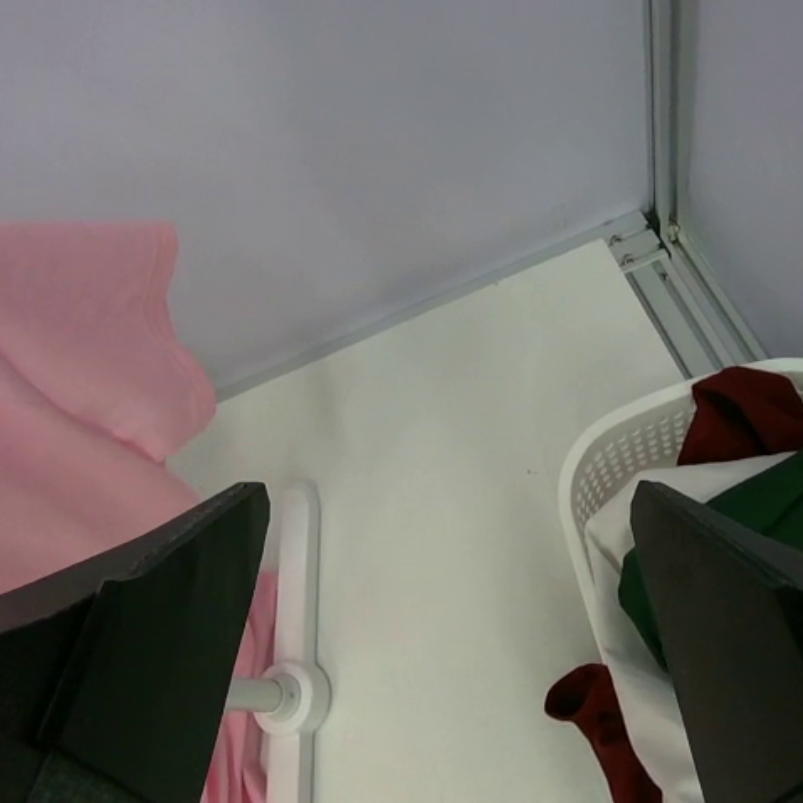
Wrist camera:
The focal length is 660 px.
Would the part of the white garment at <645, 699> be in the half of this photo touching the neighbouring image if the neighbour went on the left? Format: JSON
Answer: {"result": "no"}
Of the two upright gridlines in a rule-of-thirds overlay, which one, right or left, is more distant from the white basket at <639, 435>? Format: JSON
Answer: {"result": "left"}
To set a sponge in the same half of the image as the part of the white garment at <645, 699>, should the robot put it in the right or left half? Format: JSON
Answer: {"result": "right"}
